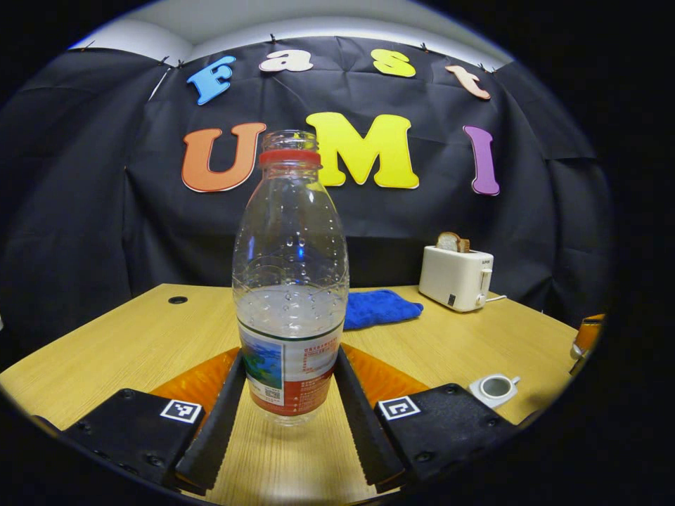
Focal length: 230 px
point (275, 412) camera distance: 10.9 cm
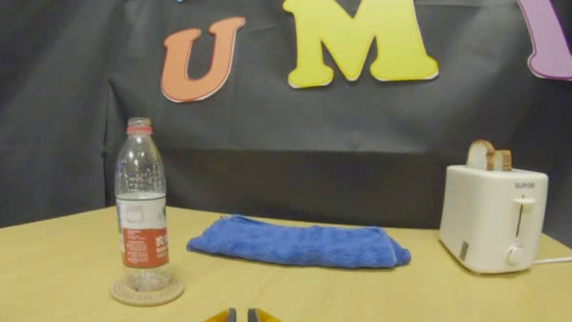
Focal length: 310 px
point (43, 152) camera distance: 80.4 cm
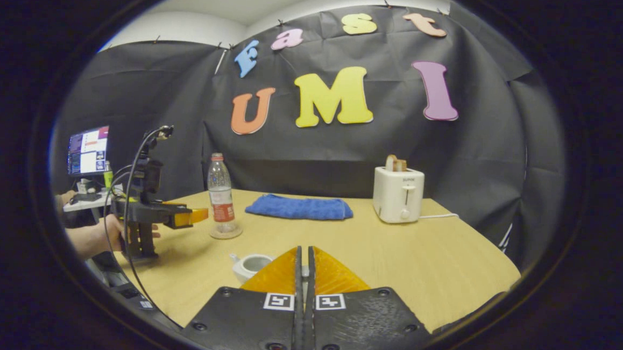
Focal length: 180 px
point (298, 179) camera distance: 77.1 cm
